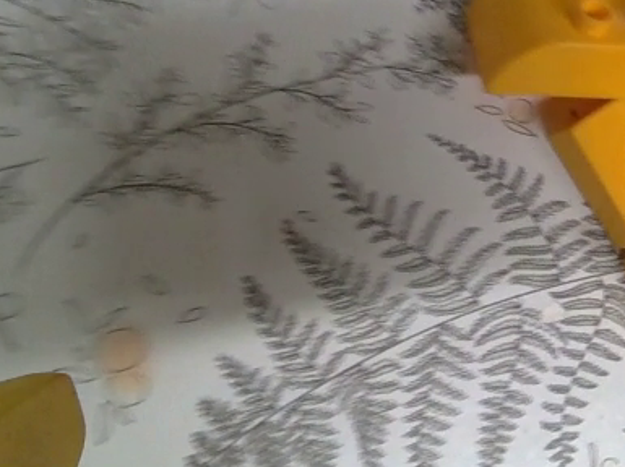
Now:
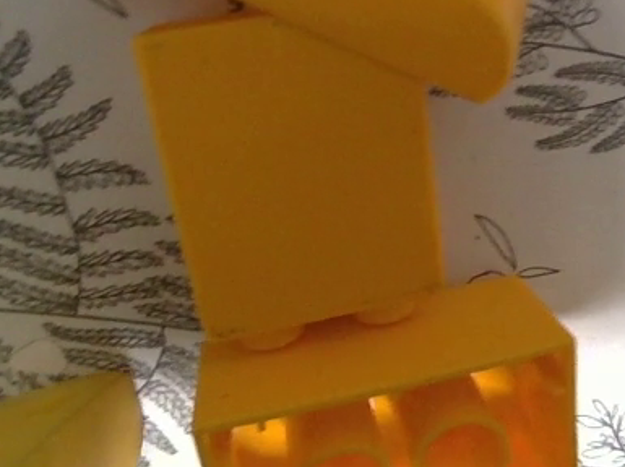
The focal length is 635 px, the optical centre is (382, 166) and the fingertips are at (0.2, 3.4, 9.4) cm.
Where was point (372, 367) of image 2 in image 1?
out of view
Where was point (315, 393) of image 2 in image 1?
out of view
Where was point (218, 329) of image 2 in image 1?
out of view
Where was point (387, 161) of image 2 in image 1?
out of view
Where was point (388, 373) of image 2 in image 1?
out of view
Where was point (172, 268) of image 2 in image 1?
[594, 243]
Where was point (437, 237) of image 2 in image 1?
out of view
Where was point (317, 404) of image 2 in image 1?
out of view
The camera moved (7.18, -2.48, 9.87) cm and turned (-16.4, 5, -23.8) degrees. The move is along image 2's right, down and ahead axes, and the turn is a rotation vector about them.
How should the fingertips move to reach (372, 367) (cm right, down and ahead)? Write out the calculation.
Match in image 1: out of view, so can't triangulate
Depth by eye ≈ 7.8 cm
Right of the camera = (x - centre x) * depth / focal length = (372 - 382) * 7.8 / 635 = -0.1 cm
Down from the camera = (y - centre y) * depth / focal length = (367 - 166) * 7.8 / 635 = 2.5 cm
Offset = (right, down, depth) - fingertips = (-0.1, 2.5, 7.8) - (0.2, 3.4, 9.4) = (-0.3, -0.9, -1.6) cm
Between the fingers? maybe
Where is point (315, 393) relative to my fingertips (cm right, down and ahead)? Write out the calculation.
Match in image 1: out of view, so can't triangulate
Depth by eye ≈ 7.5 cm
Right of the camera = (x - centre x) * depth / focal length = (315 - 382) * 7.5 / 635 = -0.8 cm
Down from the camera = (y - centre y) * depth / focal length = (393 - 166) * 7.5 / 635 = 2.7 cm
Offset = (right, down, depth) - fingertips = (-0.8, 2.7, 7.5) - (0.2, 3.4, 9.4) = (-1.0, -0.7, -1.9) cm
Between the fingers? maybe
